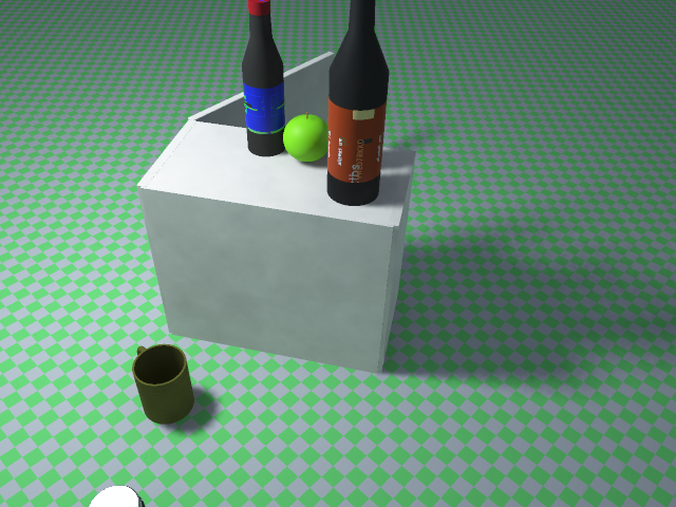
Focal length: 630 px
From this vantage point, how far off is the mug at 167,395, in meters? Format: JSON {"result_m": 0.94}
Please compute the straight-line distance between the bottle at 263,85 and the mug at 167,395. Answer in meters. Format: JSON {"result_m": 0.48}
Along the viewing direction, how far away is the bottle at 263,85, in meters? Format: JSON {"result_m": 0.90}
